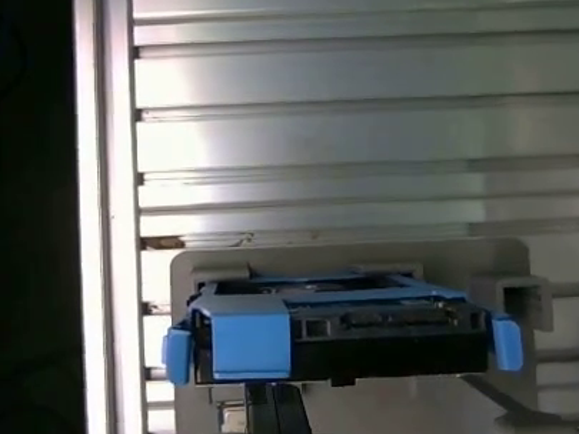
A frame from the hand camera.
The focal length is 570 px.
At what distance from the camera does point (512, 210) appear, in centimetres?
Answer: 36.3 centimetres.
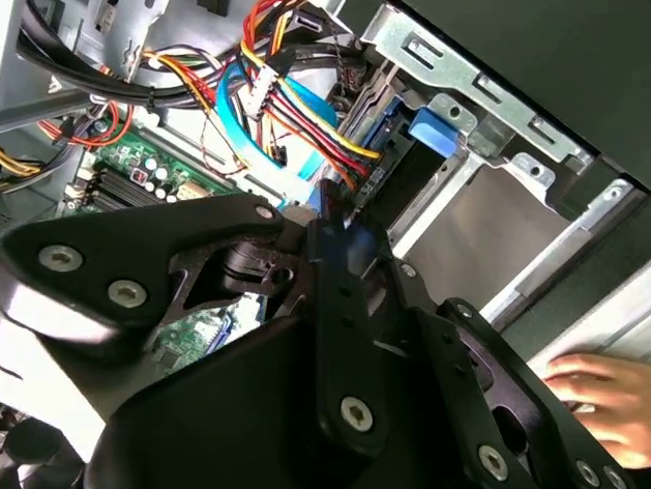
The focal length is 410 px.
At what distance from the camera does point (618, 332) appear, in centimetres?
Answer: 35.8 centimetres.
